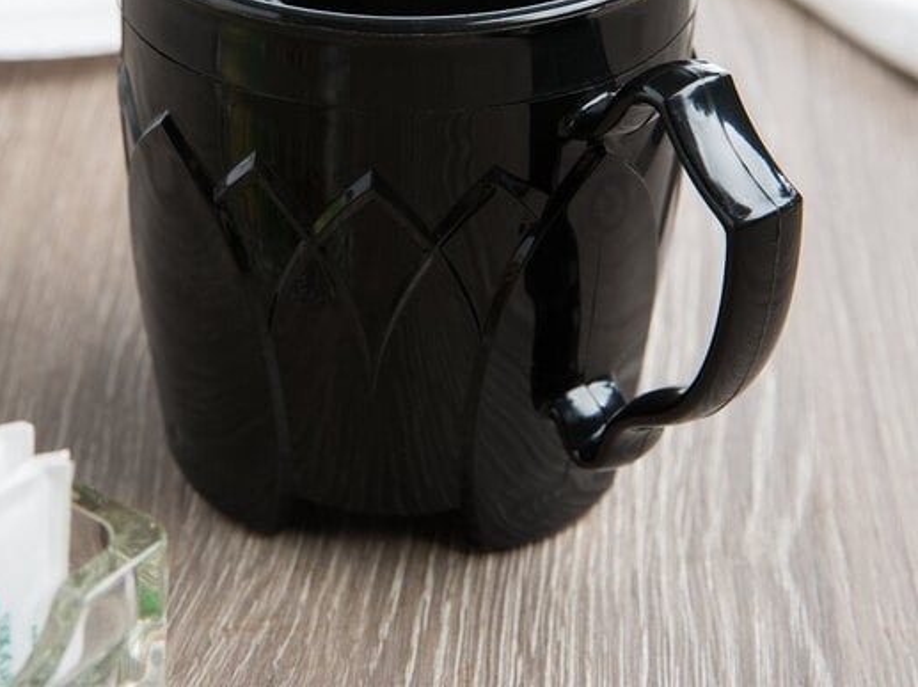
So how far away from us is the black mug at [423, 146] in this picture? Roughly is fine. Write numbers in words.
Thirty-one centimetres.
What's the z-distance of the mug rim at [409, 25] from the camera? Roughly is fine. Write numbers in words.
Thirty centimetres.
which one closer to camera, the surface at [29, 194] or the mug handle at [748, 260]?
The mug handle at [748, 260].
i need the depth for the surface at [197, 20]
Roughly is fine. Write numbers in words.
Thirty-one centimetres.
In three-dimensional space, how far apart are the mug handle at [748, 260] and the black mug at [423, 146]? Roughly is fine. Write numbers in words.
Four centimetres.
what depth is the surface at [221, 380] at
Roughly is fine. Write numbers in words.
Thirty-four centimetres.
